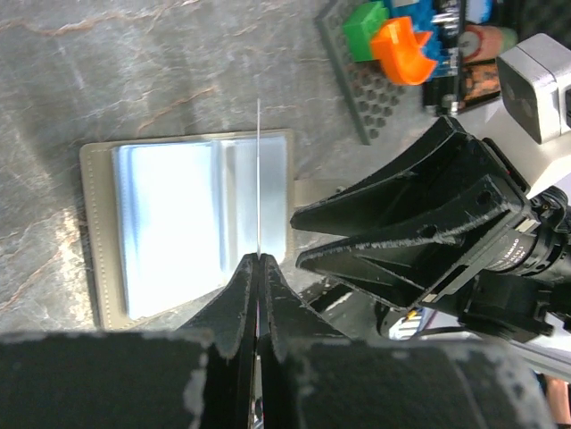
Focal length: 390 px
Do you think pixel [272, 151] or pixel [437, 218] is closer to the camera? Answer: pixel [437, 218]
Which one is closer up, pixel [80, 65] or pixel [169, 153]? Answer: pixel [80, 65]
Need depth of pixel [253, 270] from the camera. (Unit: inches) Roughly is fine. Answer: ~5 inches
What's the distance from my viewpoint to pixel [53, 196]? (Unit: inches) Roughly is fine. Answer: ~7 inches
Estimate the camera's range to pixel [278, 293]. (Unit: inches) Roughly is fine. Answer: ~4 inches
